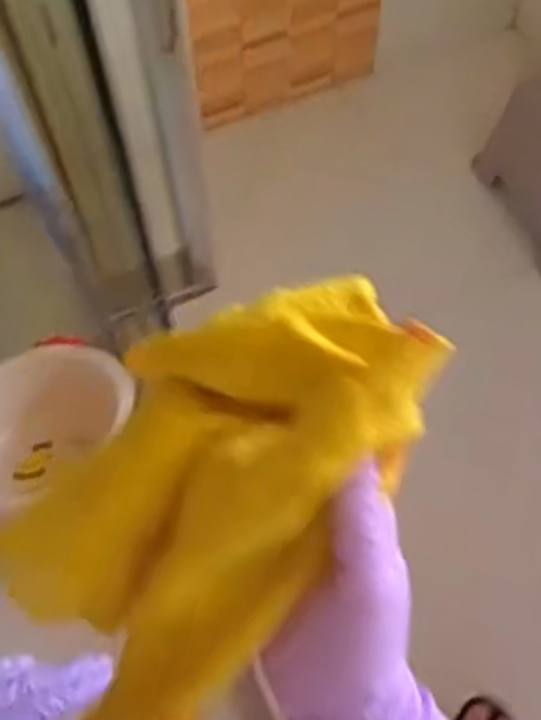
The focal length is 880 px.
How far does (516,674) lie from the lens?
154.5 centimetres

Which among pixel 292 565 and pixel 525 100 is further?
pixel 525 100

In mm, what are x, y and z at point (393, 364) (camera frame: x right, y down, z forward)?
(41, 1, 294)

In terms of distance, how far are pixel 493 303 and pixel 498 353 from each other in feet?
0.32

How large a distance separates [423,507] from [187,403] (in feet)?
4.61

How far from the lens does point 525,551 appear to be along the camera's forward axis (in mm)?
1591

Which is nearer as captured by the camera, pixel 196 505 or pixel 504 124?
pixel 196 505

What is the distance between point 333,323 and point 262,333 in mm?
26

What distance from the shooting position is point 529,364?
163.8cm

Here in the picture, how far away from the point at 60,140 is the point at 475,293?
1.29 metres

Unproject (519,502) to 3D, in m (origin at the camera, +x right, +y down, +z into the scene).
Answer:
(0.457, 0.261, 1.612)

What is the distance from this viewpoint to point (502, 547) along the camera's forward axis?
161.2 cm

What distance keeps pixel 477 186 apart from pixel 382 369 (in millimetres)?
1499

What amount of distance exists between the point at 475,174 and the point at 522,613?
0.83m

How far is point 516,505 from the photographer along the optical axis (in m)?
1.61

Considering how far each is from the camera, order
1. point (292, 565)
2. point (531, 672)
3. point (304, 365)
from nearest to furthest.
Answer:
point (304, 365) → point (292, 565) → point (531, 672)

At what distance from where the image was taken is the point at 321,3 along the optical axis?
5.346 feet

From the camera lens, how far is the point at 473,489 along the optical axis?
5.437ft

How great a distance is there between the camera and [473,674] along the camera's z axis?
158.3cm

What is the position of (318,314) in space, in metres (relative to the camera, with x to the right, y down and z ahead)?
(0.018, -0.017, 0.324)

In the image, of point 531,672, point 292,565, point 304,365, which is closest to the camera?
point 304,365

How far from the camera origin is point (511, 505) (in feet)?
5.31
